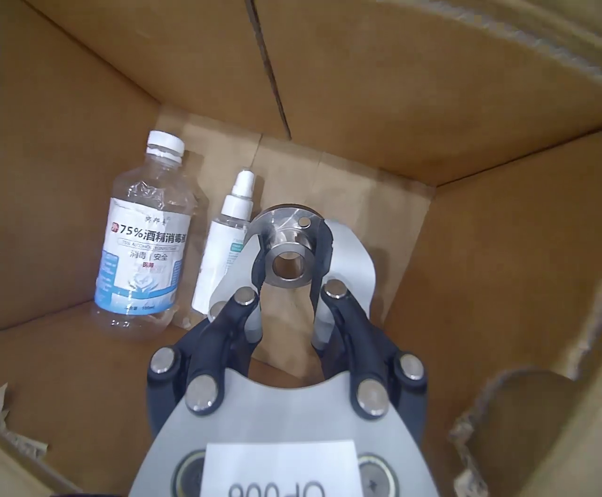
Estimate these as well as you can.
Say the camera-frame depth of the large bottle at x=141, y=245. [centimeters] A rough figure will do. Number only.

18

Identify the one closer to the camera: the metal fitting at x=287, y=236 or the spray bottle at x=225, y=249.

metal fitting

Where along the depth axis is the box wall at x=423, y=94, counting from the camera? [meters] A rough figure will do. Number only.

0.09

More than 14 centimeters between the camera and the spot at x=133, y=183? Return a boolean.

true

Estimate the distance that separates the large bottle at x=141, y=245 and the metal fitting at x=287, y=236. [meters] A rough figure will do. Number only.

0.13

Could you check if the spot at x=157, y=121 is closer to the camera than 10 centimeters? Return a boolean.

false

